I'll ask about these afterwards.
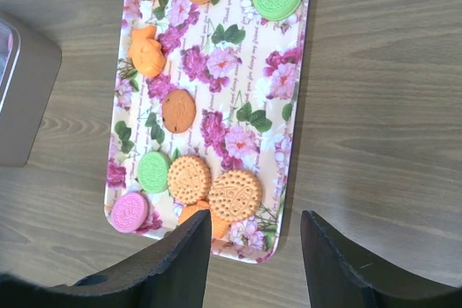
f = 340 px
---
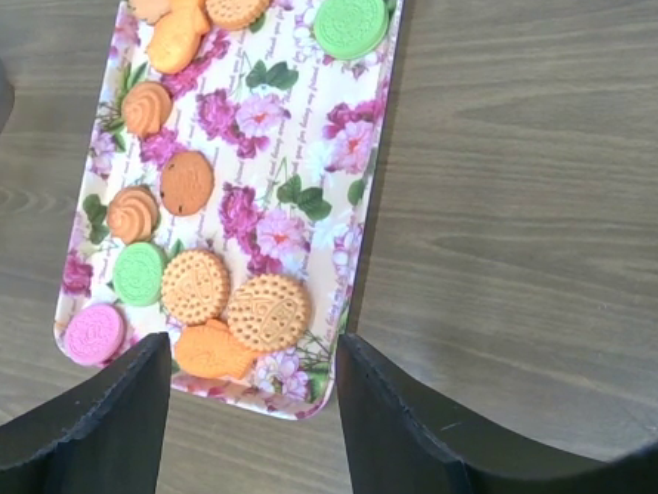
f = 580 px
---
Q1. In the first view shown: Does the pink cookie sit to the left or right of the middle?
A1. left

